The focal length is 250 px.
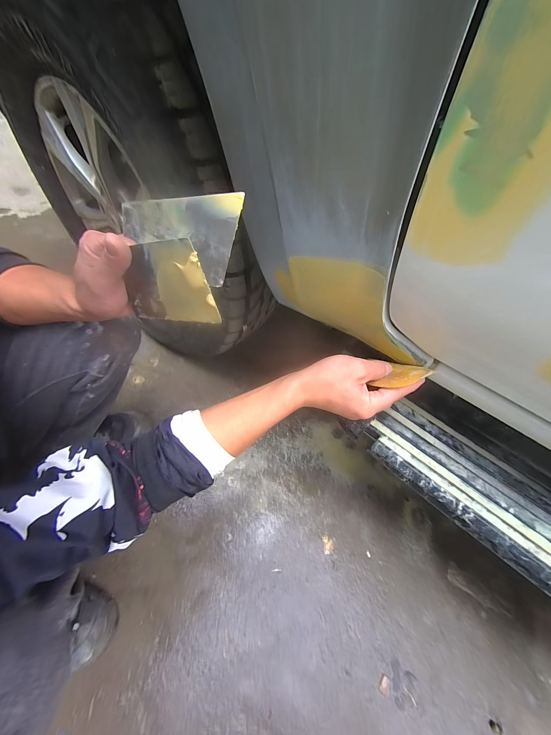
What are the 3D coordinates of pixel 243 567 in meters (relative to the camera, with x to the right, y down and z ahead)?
(-0.062, 0.389, 0.482)

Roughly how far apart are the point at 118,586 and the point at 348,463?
1.720 ft

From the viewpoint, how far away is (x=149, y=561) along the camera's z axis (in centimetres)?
47.7

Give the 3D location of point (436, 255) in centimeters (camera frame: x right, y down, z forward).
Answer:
(12.8, -8.9, 19.7)

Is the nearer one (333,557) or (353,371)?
(353,371)

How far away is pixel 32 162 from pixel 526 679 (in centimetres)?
144.4

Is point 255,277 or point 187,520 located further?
point 187,520

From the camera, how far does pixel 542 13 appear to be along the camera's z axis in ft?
0.370

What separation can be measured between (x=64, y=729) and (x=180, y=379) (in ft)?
2.078

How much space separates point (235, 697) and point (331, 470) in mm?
400

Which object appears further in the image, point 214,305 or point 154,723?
point 154,723

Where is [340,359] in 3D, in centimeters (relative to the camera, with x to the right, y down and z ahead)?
(7.1, -0.8, 27.0)

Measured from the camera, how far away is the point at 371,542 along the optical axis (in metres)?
0.523

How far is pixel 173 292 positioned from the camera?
225 millimetres

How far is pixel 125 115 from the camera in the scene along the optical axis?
308 mm

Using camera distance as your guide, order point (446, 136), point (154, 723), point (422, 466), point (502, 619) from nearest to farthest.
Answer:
point (446, 136)
point (422, 466)
point (154, 723)
point (502, 619)

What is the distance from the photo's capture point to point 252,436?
0.276 meters

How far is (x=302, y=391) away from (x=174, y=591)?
0.480 m

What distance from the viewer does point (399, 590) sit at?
1.573ft

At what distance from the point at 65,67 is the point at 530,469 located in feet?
2.673

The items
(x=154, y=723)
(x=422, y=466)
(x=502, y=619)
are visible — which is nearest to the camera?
(x=422, y=466)

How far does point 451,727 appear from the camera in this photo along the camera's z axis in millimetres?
381

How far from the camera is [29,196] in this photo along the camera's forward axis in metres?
1.373
